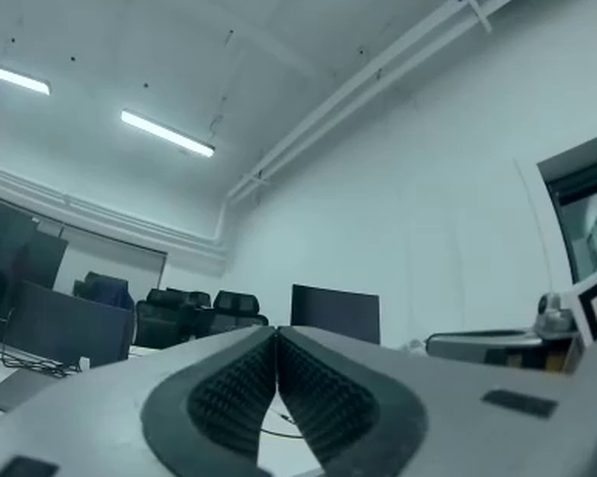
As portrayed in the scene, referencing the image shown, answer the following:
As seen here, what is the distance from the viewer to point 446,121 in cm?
146.0

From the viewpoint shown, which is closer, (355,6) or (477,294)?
(477,294)

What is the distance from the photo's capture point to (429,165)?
1.523 metres

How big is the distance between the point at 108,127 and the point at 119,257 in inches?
79.51

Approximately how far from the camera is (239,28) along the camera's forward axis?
1.539 m

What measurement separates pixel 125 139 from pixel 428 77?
4.102 metres

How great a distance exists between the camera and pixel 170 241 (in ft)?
10.800

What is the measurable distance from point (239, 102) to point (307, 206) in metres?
1.504

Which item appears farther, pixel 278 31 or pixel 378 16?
pixel 278 31

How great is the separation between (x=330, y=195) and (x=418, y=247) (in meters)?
1.044

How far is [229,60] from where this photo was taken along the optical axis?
6.281ft

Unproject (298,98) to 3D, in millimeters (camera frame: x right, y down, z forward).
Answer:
(29, -1602, 2377)

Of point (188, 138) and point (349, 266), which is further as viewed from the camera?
point (188, 138)

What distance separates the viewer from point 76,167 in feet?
8.120

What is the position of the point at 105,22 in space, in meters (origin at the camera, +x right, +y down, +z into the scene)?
(-1.901, -2.139, 1.255)

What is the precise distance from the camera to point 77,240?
8.490ft

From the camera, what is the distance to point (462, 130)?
4.468 ft

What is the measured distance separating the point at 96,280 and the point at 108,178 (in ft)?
6.802

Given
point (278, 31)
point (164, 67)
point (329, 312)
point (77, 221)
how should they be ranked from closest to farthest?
point (329, 312) < point (278, 31) < point (164, 67) < point (77, 221)

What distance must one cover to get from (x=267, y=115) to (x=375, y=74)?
1401mm

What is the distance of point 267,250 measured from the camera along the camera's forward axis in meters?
2.889

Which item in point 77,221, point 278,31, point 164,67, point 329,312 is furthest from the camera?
point 77,221

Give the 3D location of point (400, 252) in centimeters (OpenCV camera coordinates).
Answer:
(70.2, 10.4, 157.7)
